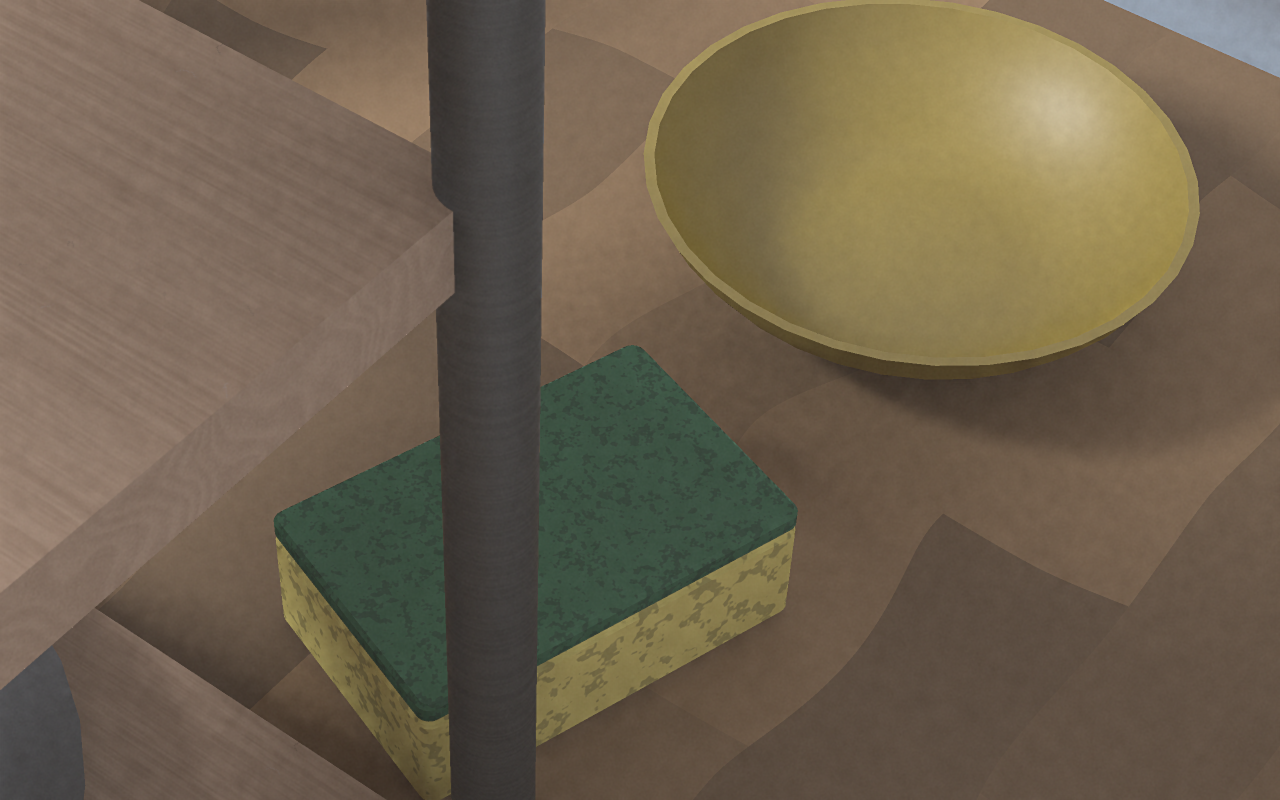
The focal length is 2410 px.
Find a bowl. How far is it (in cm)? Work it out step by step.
Location: (920, 186)
Endpoints: (648, 190), (1197, 190)
Span in pixels = 1197 - 648 = 549 px
Actual span ≈ 15.3 cm
Distance from the camera = focal length * actual span / span in pixels = 2410 * 15.3 / 549 = 67.2 cm
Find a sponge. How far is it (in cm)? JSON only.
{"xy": [612, 561], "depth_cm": 56.9}
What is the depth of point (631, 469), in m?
0.59
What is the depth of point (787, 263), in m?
0.69
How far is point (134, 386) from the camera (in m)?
0.35
